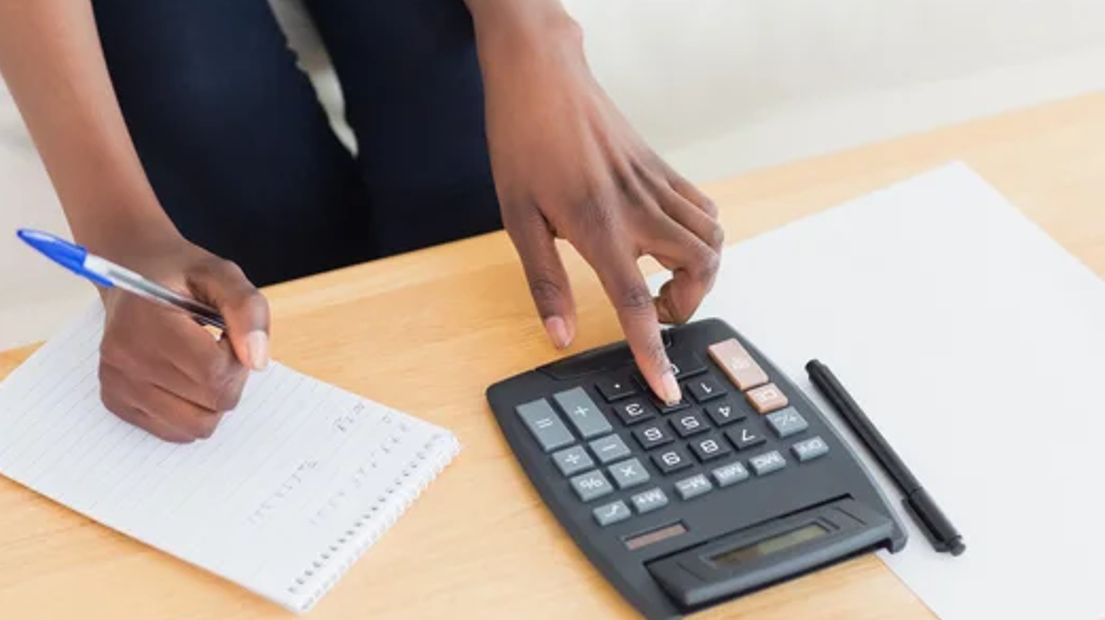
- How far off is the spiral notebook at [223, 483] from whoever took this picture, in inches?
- Looks like 35.9 inches.
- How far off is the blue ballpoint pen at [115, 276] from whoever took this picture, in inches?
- Looks like 33.9 inches.
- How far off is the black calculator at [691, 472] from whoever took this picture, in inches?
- Looks like 35.6 inches.
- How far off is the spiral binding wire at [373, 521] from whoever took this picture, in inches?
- Looks like 35.2 inches.
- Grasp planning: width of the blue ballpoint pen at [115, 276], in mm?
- Probably around 9 millimeters.
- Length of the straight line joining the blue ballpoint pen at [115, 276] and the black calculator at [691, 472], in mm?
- Looks like 244 millimeters.
